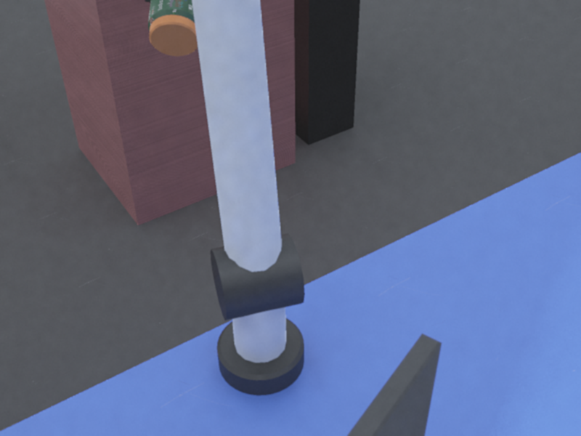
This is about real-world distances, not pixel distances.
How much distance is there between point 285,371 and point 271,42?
121.7cm

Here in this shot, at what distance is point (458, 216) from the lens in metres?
1.053

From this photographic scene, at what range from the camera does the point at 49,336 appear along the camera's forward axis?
5.511 ft

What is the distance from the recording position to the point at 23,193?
2.068 meters

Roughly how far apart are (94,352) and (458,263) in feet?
3.132

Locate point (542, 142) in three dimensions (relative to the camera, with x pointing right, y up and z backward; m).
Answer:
(0.741, 0.221, -2.223)

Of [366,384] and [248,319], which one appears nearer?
[248,319]

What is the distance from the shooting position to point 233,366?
0.815 metres

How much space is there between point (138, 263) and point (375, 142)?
804 millimetres

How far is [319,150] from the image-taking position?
86.94 inches

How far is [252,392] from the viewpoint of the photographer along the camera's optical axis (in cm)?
82.0

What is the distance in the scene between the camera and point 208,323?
1704mm

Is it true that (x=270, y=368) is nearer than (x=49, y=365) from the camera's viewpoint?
Yes

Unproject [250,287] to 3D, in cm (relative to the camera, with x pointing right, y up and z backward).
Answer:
(-3.9, -6.8, -73.5)

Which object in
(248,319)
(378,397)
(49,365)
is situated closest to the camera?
(378,397)

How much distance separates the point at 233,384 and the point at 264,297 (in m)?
0.139

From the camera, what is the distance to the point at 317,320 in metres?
0.910

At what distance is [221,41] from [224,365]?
0.363 meters

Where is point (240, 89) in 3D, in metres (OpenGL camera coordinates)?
(-0.043, 0.111, -0.648)

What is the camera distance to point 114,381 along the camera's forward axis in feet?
2.772

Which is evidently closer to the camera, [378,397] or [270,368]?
[378,397]

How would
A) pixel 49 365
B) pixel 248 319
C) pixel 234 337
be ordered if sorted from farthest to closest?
pixel 49 365 → pixel 234 337 → pixel 248 319

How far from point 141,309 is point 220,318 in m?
0.185
